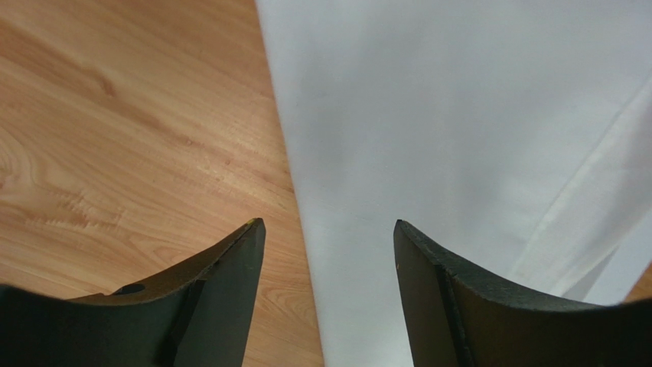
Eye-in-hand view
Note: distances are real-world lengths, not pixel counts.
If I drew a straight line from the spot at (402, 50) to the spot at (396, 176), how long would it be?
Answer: 8.1 centimetres
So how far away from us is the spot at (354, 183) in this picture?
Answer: 22.7 centimetres
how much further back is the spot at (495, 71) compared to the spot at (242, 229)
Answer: 8.3 centimetres
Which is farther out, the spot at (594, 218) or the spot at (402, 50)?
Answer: the spot at (594, 218)
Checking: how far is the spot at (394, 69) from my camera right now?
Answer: 20.7 centimetres
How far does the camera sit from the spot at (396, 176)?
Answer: 22.7 centimetres
